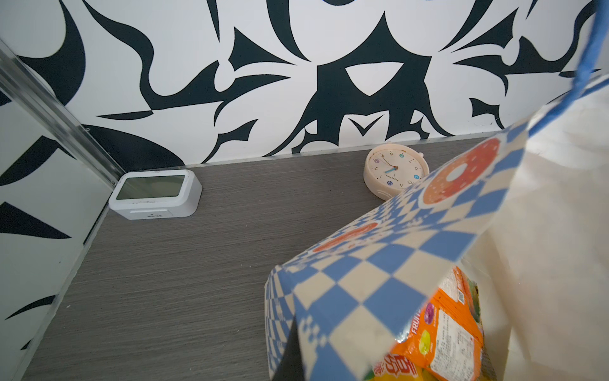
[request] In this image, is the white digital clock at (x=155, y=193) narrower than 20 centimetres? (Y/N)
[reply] Y.
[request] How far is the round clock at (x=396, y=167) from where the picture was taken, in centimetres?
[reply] 43.5 centimetres.
